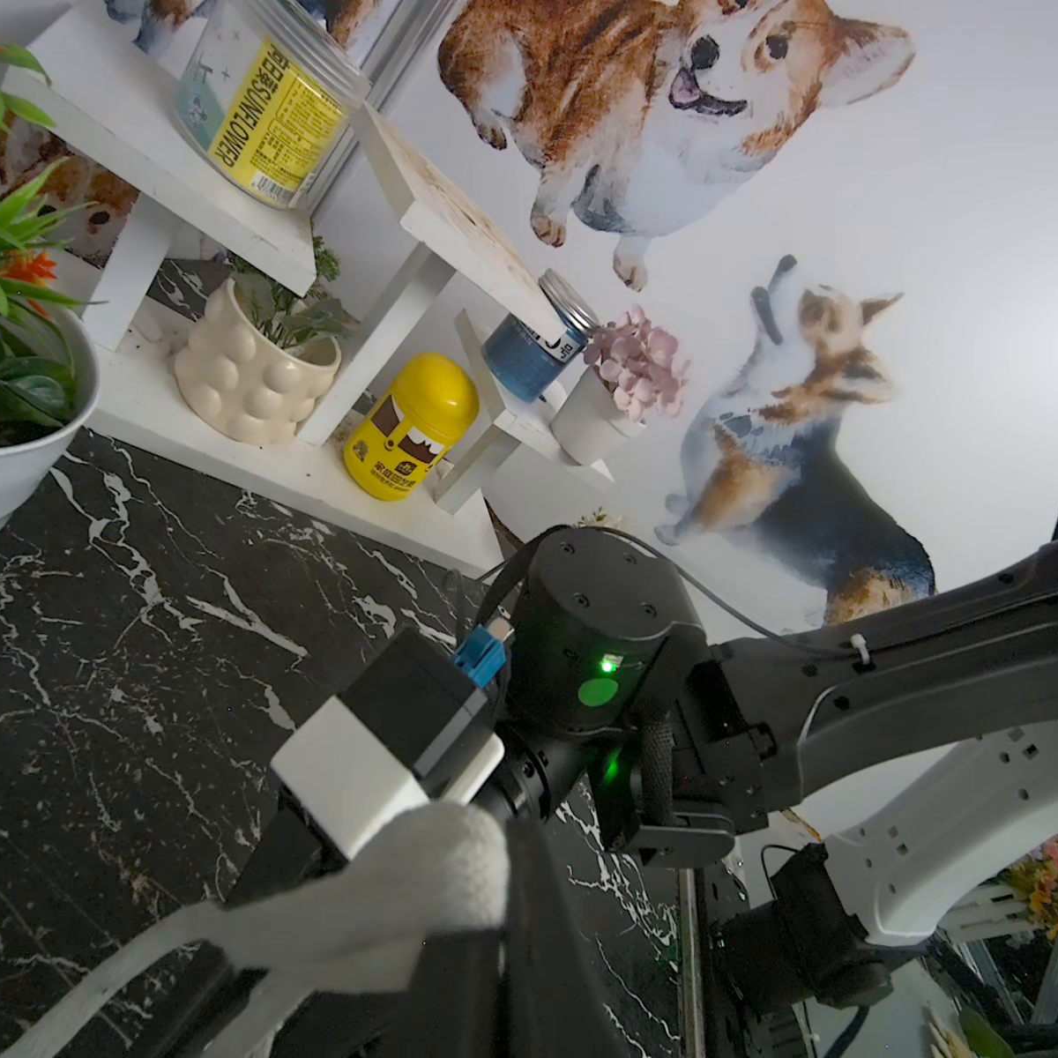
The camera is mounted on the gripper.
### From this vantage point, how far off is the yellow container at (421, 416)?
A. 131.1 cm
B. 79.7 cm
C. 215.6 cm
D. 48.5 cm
D.

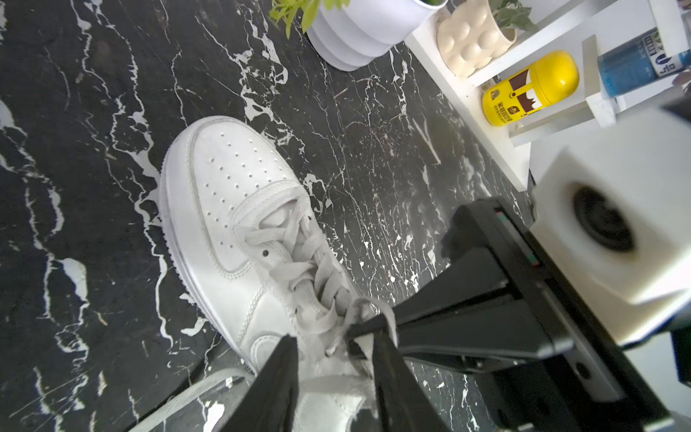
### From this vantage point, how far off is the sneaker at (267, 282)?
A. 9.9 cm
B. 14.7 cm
B.

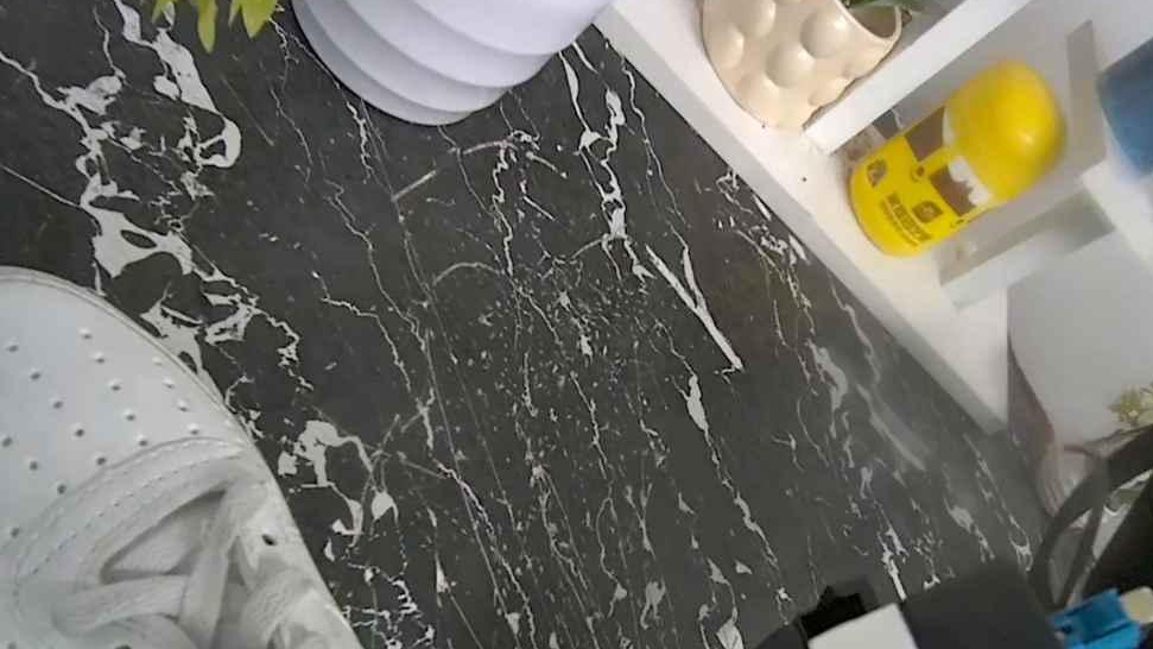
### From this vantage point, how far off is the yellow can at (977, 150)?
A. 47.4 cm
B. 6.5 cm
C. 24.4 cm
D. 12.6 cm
A.

